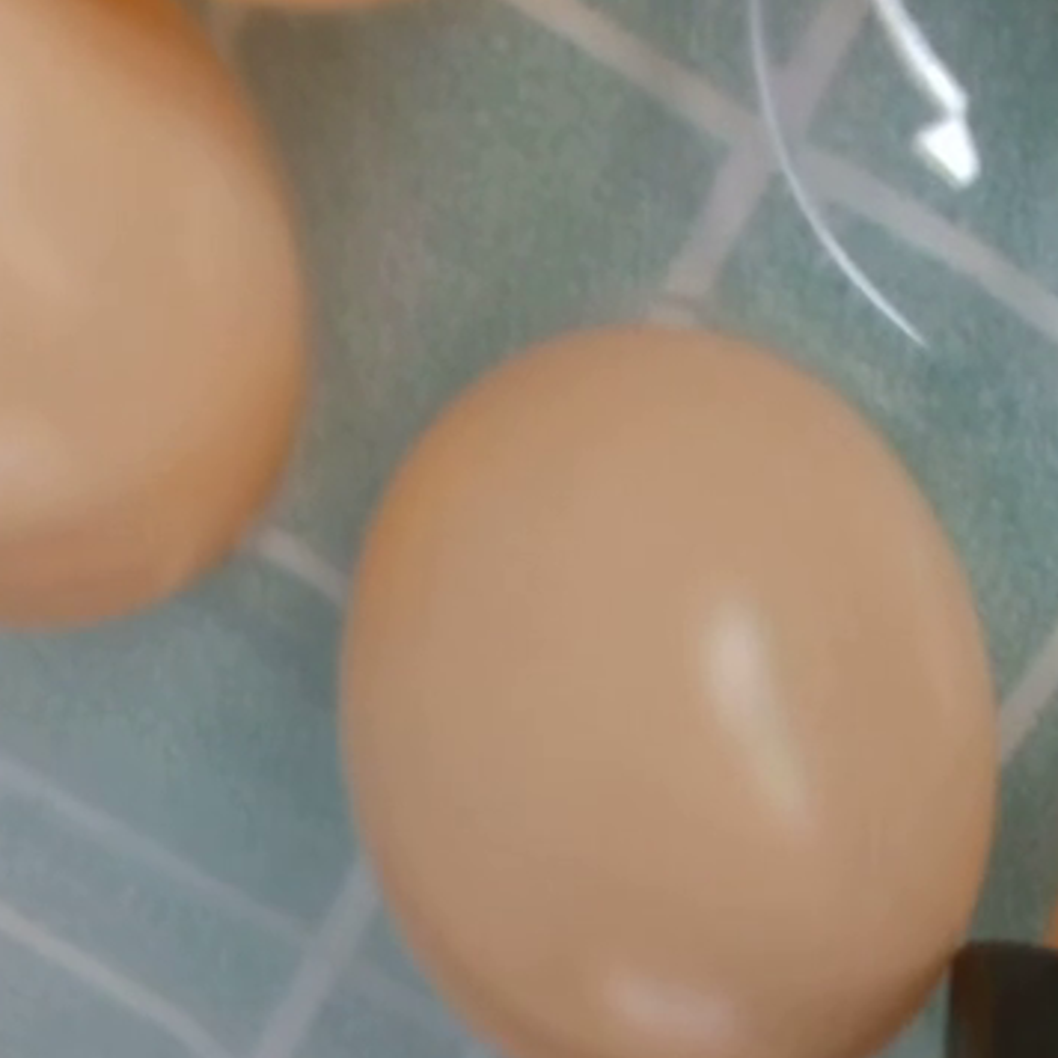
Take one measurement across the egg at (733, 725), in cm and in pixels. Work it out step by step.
Physical size ~ 4.2 cm
Endpoints: (346, 725), (991, 725)
Size in the image = 991 - 346 = 645 px
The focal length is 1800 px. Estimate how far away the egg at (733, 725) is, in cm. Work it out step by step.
Distance from the camera = focal length * physical size / size in the image = 1800 * 4.2 / 645 = 11.7 cm
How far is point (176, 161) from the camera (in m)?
0.120
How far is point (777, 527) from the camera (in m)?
0.111
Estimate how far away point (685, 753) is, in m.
0.108
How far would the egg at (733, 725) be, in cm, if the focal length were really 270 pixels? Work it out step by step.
Distance from the camera = focal length * physical size / size in the image = 270 * 4.2 / 645 = 1.8 cm
